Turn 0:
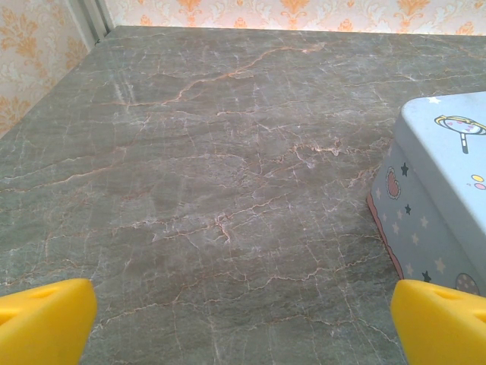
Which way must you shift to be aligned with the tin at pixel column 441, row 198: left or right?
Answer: right
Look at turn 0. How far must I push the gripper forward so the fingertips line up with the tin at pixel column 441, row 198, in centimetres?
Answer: 4.1
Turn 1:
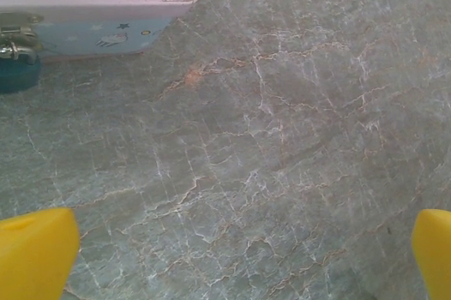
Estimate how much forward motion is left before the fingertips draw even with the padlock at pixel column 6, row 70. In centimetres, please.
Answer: 7.5
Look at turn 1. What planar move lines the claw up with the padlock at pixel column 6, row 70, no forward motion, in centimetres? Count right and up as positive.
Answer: (-11.1, +1.7)
